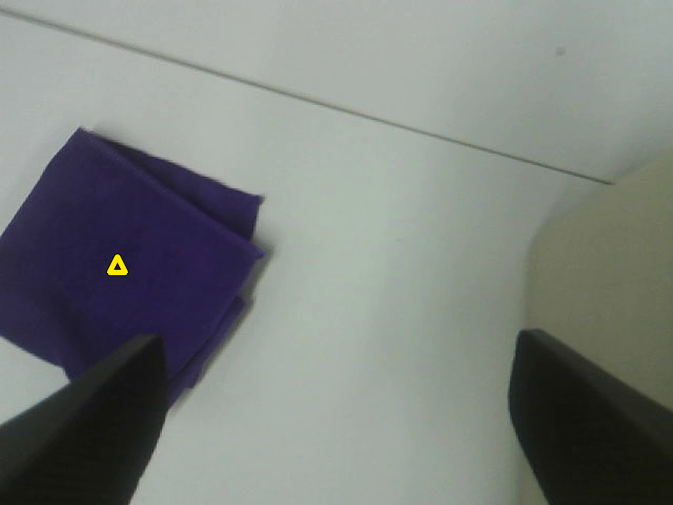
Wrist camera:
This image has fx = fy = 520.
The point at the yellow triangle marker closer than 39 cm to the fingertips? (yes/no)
Yes
